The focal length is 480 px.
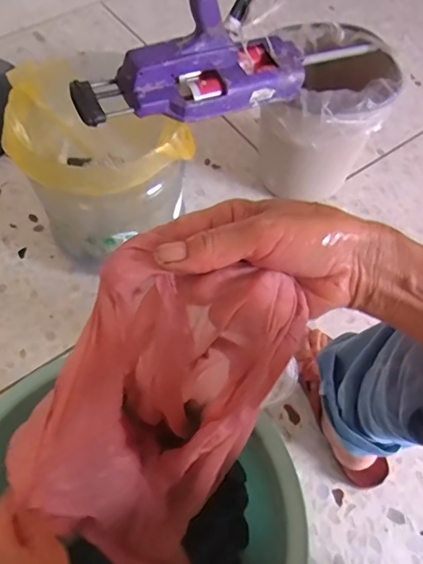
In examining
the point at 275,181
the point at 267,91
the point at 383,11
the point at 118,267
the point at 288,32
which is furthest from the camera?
the point at 383,11

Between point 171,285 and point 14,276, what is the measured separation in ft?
2.311

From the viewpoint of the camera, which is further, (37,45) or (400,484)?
(37,45)

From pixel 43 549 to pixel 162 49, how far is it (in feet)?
1.904

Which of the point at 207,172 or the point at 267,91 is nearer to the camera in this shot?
the point at 267,91

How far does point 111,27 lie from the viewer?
4.375ft

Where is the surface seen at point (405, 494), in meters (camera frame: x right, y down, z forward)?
(0.288, 0.315, 0.720)

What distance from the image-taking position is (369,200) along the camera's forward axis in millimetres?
1005

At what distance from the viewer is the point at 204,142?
1.077 metres

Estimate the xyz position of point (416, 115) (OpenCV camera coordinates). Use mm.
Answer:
(499, -407, 1189)

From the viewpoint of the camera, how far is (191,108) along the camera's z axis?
0.661m

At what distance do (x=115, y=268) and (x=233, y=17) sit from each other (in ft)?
1.689

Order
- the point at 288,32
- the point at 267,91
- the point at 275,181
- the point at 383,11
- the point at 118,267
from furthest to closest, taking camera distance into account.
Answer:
the point at 383,11
the point at 275,181
the point at 288,32
the point at 267,91
the point at 118,267

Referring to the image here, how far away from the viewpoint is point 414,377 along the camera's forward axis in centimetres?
37.3

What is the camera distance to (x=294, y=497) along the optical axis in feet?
1.410

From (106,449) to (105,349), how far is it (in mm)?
135

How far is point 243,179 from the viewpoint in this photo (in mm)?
1067

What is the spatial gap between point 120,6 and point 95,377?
4.538 ft

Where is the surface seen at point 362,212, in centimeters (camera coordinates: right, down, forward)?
(30.9, -14.2, 99.1)

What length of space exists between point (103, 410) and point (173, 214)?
1.642 ft

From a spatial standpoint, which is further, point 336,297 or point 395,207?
point 395,207

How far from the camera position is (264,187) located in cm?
100.1

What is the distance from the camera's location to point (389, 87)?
0.781m
